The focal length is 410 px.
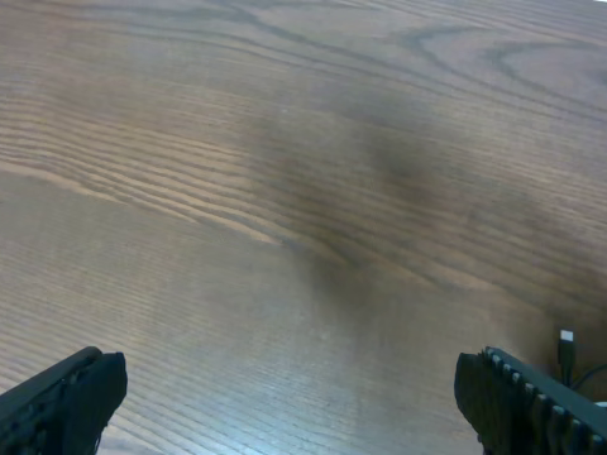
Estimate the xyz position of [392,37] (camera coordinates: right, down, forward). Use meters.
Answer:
(0.095, -0.203, 0.440)

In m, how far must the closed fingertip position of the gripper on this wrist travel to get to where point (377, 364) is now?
0.25

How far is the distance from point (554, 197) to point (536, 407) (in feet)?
1.15

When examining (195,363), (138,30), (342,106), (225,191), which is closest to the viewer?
(195,363)

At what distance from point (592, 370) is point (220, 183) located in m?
0.34

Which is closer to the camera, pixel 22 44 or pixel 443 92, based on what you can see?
pixel 443 92

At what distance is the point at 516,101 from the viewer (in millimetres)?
405

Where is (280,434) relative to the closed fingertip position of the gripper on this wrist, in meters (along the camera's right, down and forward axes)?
(-0.014, 0.122, 0.212)

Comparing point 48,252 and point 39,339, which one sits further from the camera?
point 48,252

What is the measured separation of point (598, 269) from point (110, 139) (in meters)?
0.46

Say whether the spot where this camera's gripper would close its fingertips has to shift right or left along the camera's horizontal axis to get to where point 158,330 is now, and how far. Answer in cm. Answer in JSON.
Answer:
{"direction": "left", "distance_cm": 11.7}

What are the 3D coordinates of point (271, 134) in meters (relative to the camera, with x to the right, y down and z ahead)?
(-0.032, -0.091, 0.402)

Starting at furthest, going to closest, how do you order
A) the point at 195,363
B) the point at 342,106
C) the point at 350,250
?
1. the point at 342,106
2. the point at 350,250
3. the point at 195,363

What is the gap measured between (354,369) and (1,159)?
400 millimetres

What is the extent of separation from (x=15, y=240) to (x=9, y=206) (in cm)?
3.8

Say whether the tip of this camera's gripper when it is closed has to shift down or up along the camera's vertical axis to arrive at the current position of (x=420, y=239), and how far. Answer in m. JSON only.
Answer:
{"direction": "up", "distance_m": 0.023}

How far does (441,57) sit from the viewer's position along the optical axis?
1.403 feet

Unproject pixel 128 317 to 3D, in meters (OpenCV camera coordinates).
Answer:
(-0.148, 0.077, 0.343)

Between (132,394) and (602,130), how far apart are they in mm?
478

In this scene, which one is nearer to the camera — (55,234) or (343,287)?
(343,287)

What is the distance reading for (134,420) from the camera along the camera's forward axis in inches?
12.36

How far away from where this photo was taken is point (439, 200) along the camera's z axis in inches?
14.59

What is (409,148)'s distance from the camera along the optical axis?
391 mm

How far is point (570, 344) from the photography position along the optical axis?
0.32m

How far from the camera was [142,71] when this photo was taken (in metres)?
0.44

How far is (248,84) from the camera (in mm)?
426

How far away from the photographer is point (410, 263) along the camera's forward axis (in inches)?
13.80
